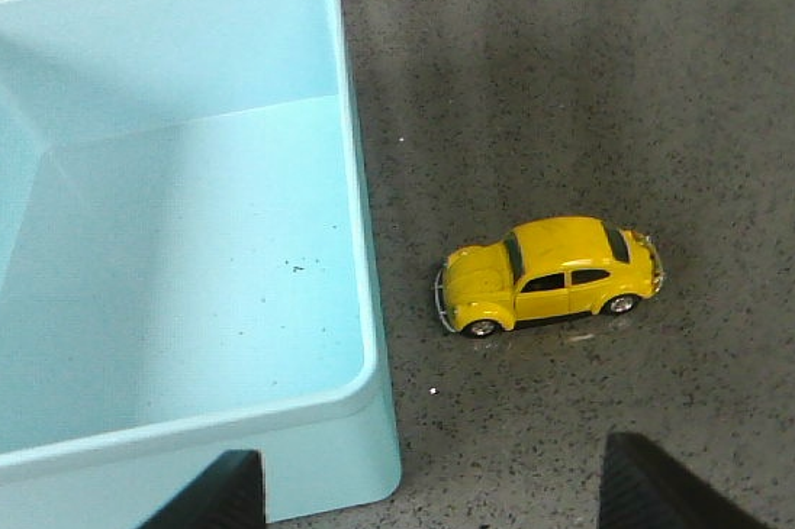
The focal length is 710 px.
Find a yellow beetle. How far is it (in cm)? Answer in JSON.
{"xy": [559, 265], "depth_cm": 33.2}
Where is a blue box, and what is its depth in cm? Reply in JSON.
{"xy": [184, 307], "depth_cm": 38.7}
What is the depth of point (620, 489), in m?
0.106
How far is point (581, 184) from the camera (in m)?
0.415
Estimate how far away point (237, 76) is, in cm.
47.3
